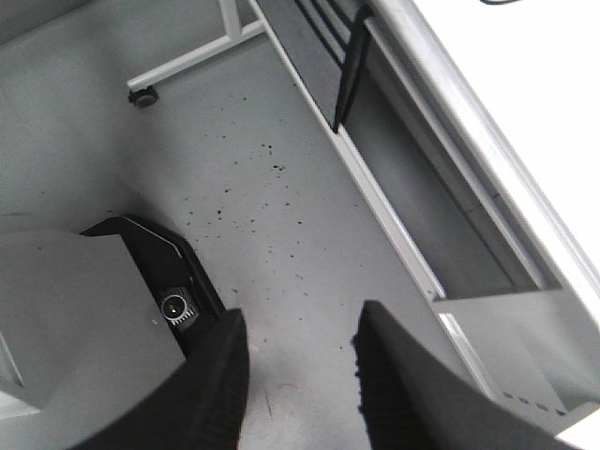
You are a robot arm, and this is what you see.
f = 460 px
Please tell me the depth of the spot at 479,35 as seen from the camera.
Roughly 288 mm from the viewpoint.
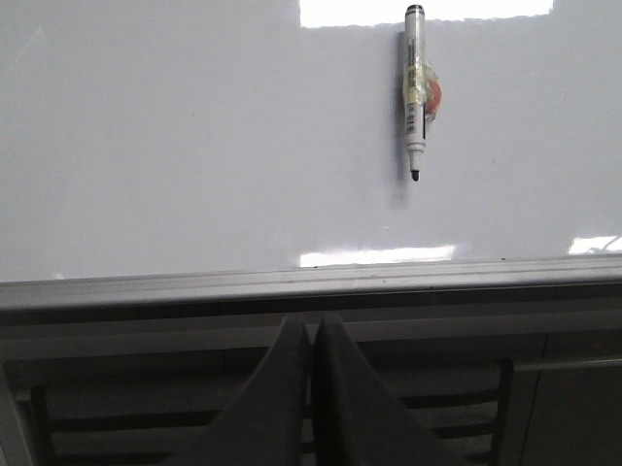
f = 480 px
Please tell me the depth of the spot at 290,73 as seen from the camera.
Roughly 360 mm from the viewpoint.
